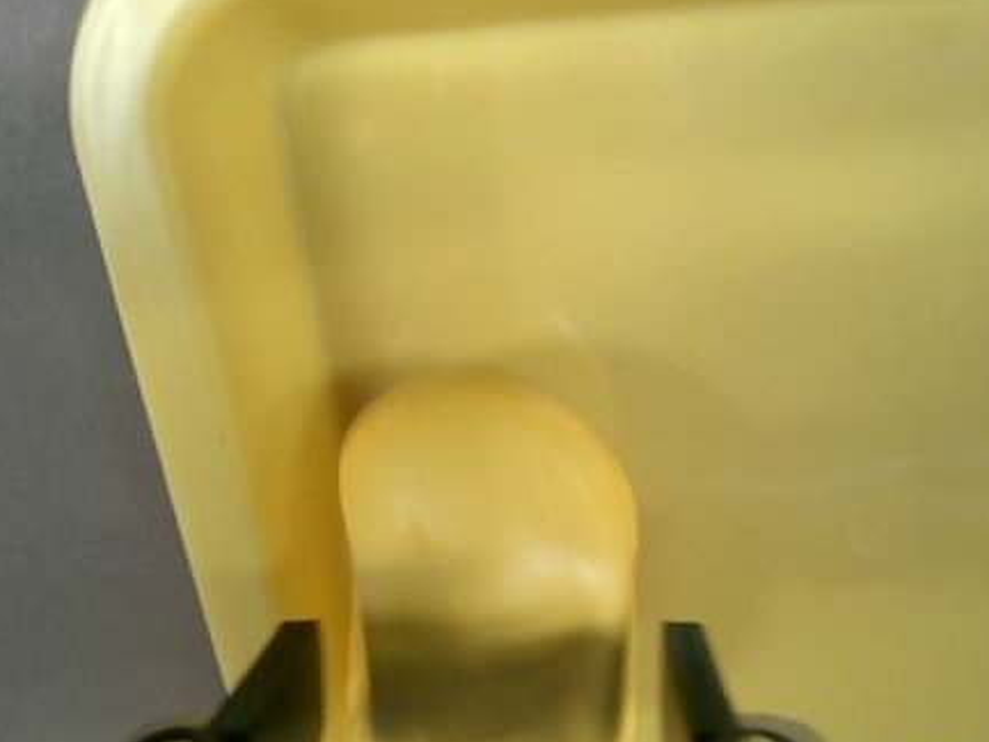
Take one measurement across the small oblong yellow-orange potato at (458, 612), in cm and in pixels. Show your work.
Physical span ≈ 4.9 cm
Edge pixels: (354, 617), (635, 604)
Span in the image = √((635 − 354)² + (617 − 604)²) = 281 px
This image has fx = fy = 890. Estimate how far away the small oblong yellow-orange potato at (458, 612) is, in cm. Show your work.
Distance = focal length × physical span ÷ span in the image = 890 × 4.9 ÷ 281 = 15.5 cm
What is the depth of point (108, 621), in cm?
20.4
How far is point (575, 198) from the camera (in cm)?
16.9
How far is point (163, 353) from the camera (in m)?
0.159
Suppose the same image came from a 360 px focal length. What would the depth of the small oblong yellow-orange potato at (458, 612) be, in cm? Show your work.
Distance = focal length × physical span ÷ span in the image = 360 × 4.9 ÷ 281 = 6.3 cm
